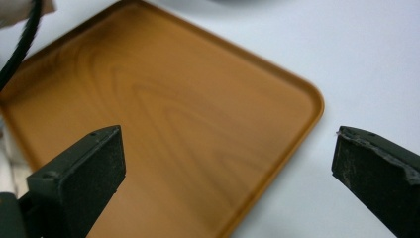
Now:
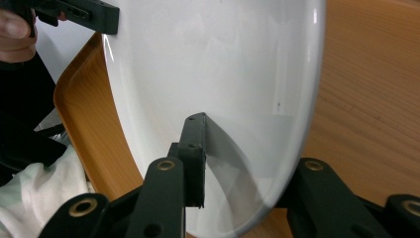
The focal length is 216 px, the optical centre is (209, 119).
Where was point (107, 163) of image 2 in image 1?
[39, 144]
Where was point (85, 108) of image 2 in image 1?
[23, 104]
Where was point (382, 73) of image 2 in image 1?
[225, 94]
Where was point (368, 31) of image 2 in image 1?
[223, 73]
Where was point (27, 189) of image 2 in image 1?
out of view
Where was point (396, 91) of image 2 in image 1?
[229, 103]
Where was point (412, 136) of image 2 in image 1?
[232, 123]
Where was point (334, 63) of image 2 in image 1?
[204, 87]
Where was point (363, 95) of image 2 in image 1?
[215, 104]
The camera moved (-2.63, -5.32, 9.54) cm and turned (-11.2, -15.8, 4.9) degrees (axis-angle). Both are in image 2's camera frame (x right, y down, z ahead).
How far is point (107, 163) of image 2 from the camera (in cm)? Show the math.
Same point in image 1: (39, 144)
Lens distortion: small
With the camera's turn undone = (39, 144) rotated by (11.2, 15.8, -4.9) degrees = (121, 111)
Disparity in y = 111 - 163 = -52 px
Pixels from centre = 111 - 119 = -8 px
Depth = (focal length × move down - pixels from centre × move ahead) / disparity = (216 × (-5.32) - (-8) × 9.54) / (-52) = (-1149.12 - (-76.32)) / (-52) = -1072.8 / (-52) = 20.6 cm
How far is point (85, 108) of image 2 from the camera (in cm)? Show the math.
Same point in image 1: (23, 104)
Lens distortion: small
With the camera's turn undone = (23, 104) rotated by (11.2, 15.8, -4.9) degrees = (104, 78)
Disparity in y = 78 - 108 = -30 px
Pixels from centre = 78 - 119 = -41 px
Depth = (focal length × move down - pixels from centre × move ahead) / disparity = (216 × (-5.32) - (-41) × 9.54) / (-30) = (-1149.12 - (-391.14)) / (-30) = -757.98 / (-30) = 25.3 cm
